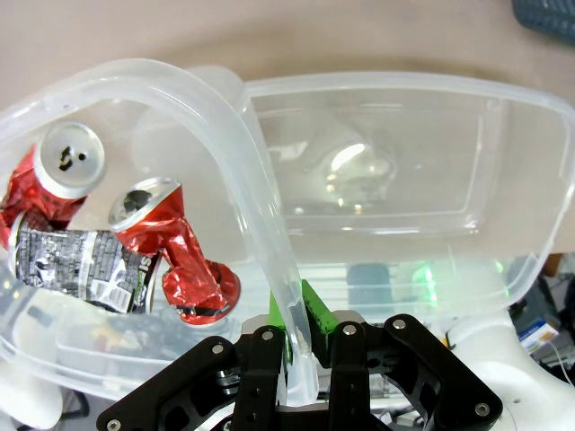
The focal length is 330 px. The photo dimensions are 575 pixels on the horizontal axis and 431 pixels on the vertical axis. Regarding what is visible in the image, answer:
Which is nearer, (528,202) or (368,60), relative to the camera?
(368,60)

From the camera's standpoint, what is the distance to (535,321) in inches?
44.49

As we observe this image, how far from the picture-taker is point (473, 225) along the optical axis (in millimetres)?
331

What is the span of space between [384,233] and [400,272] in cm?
6.5

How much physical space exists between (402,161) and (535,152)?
15.3 centimetres

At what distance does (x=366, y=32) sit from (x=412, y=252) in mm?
245

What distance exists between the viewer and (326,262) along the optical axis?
1.250 feet

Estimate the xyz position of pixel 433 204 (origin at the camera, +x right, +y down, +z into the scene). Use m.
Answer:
(0.152, -0.018, 0.320)

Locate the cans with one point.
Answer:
[166, 247]

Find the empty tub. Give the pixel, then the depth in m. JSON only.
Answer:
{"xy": [526, 135], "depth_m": 0.259}

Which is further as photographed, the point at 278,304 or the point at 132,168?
the point at 132,168

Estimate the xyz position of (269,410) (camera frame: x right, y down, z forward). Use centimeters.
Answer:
(-0.5, 5.0, 7.6)

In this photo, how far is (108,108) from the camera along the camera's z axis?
26.4 centimetres

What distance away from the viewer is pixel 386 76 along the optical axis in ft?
0.823

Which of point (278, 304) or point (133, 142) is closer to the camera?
point (278, 304)

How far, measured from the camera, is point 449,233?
0.340m

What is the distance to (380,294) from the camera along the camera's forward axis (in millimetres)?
385

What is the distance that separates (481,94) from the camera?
24.5cm

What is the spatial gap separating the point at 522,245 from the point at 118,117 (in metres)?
0.479
